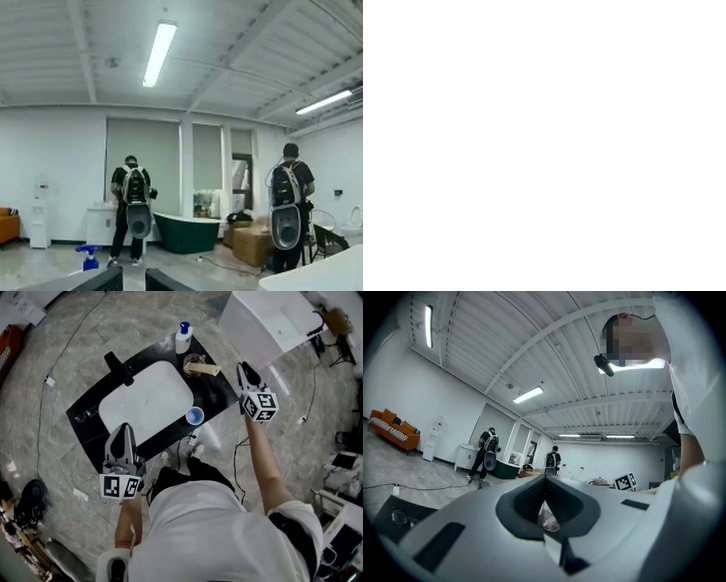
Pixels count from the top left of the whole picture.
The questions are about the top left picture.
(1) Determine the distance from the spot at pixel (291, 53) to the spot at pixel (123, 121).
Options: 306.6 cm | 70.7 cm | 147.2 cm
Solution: 306.6 cm
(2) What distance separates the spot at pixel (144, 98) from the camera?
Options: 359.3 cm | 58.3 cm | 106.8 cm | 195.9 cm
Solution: 359.3 cm
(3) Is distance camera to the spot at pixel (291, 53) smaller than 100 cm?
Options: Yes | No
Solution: No
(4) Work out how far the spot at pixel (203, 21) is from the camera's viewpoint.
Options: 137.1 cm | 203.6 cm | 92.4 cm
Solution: 203.6 cm
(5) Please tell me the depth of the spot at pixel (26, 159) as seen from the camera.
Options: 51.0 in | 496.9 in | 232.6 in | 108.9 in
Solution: 108.9 in
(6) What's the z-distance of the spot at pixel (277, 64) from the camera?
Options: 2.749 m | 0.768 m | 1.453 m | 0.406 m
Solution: 2.749 m
